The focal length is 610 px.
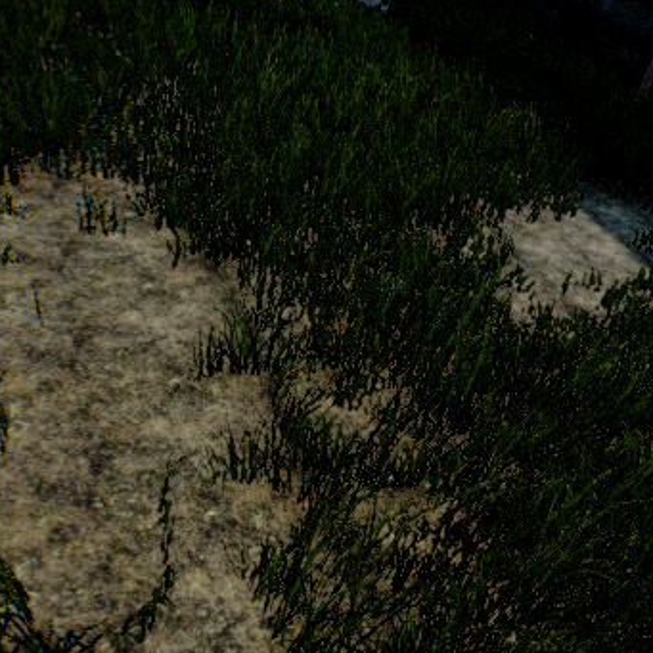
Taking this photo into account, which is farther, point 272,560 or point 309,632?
point 272,560

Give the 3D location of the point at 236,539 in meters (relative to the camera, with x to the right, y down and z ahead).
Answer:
(-0.41, 1.05, 3.06)

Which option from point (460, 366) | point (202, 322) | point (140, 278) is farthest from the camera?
point (140, 278)

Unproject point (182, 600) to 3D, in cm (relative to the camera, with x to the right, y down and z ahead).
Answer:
(-61, 122, 278)

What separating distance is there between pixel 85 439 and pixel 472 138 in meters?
6.19

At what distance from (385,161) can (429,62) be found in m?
5.36

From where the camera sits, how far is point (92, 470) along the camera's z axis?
10.8 ft

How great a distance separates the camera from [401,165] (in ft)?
20.6

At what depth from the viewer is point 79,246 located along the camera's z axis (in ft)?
16.0

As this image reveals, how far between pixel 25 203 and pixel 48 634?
3.53 m

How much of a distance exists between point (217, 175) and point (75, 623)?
3726mm

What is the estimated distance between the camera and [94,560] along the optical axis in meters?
2.89

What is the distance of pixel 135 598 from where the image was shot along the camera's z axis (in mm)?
2762

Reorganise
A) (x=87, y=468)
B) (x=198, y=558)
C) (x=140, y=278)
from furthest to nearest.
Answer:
1. (x=140, y=278)
2. (x=87, y=468)
3. (x=198, y=558)

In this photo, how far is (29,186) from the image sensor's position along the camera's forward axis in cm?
541

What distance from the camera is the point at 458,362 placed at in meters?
4.09

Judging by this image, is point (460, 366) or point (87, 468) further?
point (460, 366)

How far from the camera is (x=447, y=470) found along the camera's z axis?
10.7 ft

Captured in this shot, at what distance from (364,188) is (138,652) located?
4.39 m

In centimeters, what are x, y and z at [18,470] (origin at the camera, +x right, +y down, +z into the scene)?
(-143, 71, 323)

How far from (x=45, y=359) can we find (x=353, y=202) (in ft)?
9.85

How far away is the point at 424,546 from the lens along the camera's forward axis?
3158mm

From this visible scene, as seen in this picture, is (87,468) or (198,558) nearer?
(198,558)
